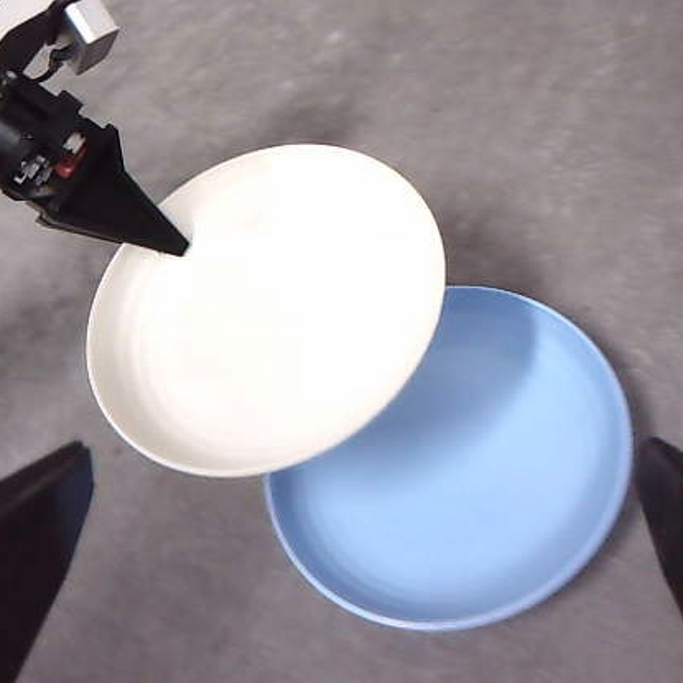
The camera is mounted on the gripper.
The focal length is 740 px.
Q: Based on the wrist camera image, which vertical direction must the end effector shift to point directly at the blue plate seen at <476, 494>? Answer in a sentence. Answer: In the wrist camera image, pointing straight at the blue plate seen at <476, 494> requires the gripper to move down.
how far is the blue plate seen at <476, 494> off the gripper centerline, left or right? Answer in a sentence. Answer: The sideways correction needed to align the end effector with the blue plate seen at <476, 494> is 0.060 meters to the right.
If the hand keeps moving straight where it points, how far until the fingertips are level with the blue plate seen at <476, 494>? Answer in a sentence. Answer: Moving straight along its axis, the tool tip reaches the level of the blue plate seen at <476, 494> after 0.227 meters.
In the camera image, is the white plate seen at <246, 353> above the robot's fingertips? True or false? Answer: True.
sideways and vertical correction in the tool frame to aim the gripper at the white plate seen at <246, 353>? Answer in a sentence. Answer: The gripper should go 0.064 meters to the left and 0.106 meters down.
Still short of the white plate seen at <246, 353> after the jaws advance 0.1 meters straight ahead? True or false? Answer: true
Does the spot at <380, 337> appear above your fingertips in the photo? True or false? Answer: True.
